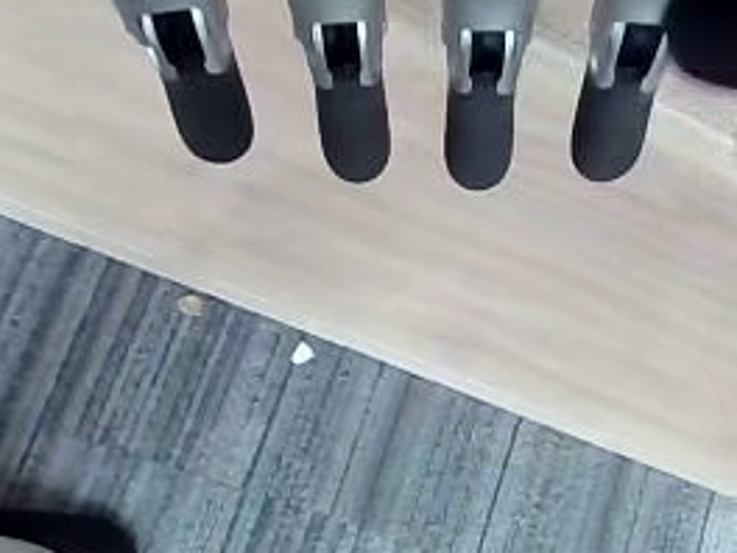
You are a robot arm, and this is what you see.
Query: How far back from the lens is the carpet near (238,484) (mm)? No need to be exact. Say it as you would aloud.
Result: Five hundred eighty-seven millimetres
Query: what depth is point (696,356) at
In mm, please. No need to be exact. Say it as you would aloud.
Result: Six hundred eight millimetres
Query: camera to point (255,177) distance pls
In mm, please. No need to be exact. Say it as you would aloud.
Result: Five hundred fifty-nine millimetres
